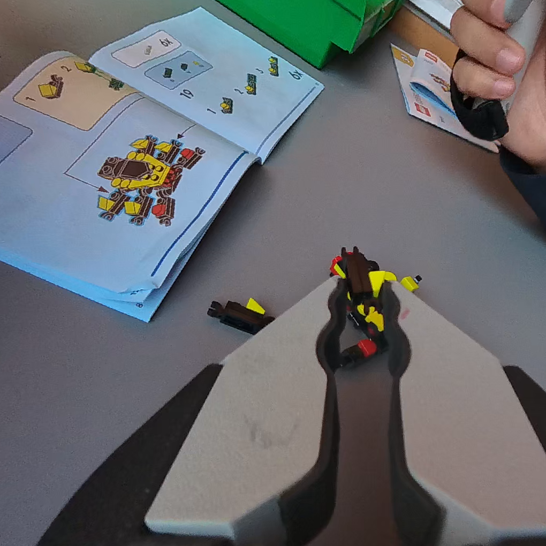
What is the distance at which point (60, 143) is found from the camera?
0.715ft

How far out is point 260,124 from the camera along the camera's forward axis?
0.286 metres

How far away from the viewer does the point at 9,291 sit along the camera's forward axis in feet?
0.582

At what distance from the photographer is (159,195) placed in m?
0.212

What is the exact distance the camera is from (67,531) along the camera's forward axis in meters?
0.067

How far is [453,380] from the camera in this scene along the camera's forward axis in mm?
82

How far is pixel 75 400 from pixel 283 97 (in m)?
0.245

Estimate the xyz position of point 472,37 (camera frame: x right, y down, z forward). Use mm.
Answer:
(120, -138, 253)

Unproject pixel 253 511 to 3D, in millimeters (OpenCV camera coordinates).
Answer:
(-3, 37, 64)

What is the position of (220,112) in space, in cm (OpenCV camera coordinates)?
(-2.6, -9.1, 27.9)

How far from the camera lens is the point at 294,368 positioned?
9.3cm

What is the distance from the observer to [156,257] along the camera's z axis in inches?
7.51

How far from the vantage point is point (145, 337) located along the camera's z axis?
180 millimetres
